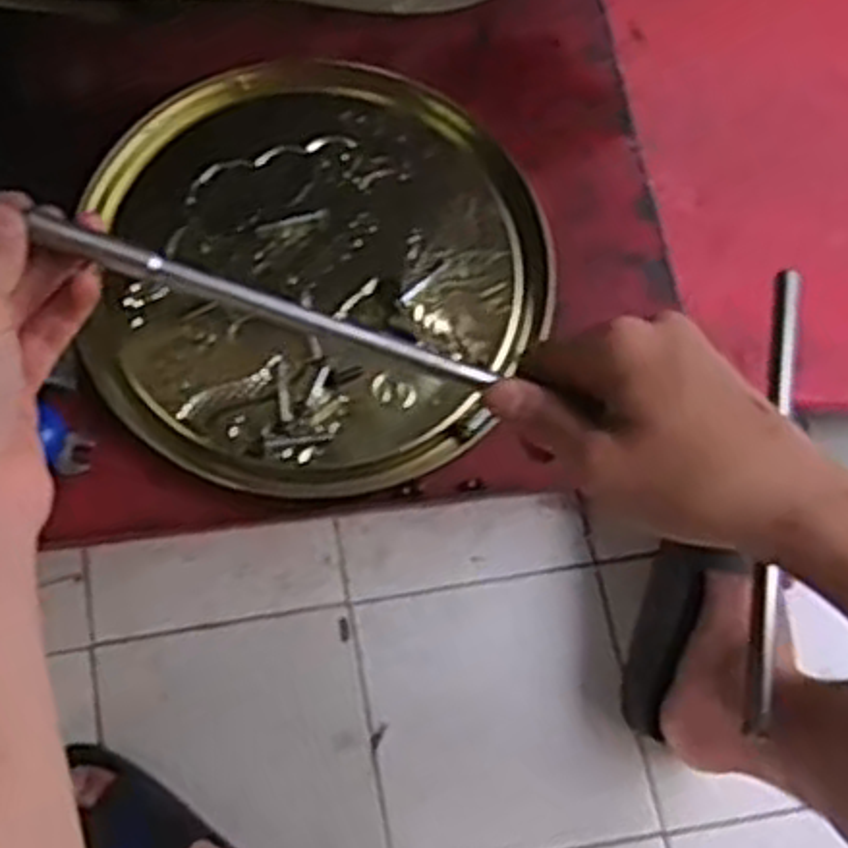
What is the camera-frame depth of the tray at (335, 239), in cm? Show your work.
Edge pixels: (88, 323), (552, 320)
Real size across the view ≈ 25.9 cm
Size in the image = √((552 - 88)² + (323 - 320)²) = 464 px
Focal length ≈ 1160 px
Distance from the camera = focal length · real size / size in the image = 1160 · 25.9 / 464 = 64.8 cm
